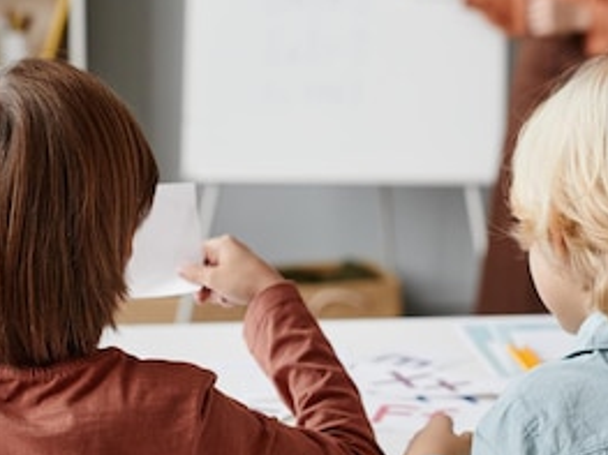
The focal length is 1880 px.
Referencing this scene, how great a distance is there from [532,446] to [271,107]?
2775 mm

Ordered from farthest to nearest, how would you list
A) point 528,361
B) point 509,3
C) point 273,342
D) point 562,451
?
point 509,3 > point 528,361 > point 273,342 > point 562,451

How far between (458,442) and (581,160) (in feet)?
1.15

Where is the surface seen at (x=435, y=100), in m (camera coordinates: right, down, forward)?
(0.30, -0.28, 4.19)

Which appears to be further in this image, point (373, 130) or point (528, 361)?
point (373, 130)

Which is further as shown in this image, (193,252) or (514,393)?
(193,252)

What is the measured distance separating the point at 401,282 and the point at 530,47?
900mm

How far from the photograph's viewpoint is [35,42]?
4.40 m

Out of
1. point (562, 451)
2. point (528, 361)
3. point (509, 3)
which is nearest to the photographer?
point (562, 451)

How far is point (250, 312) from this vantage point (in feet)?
5.74

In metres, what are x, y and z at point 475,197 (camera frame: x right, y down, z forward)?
(0.40, -0.07, 4.35)

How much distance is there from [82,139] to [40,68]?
0.25 ft

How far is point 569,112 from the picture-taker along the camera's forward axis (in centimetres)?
150

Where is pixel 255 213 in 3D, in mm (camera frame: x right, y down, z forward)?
(-121, -35, 4673)

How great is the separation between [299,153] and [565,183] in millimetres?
2720

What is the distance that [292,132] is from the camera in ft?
13.7

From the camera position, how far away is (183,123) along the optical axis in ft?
14.9

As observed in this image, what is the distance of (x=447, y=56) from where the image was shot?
165 inches

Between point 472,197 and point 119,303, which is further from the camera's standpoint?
point 472,197

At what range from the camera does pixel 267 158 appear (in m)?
4.19

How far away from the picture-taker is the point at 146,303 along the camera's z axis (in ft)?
7.90

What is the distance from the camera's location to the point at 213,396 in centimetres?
152

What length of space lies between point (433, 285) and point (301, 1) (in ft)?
3.03
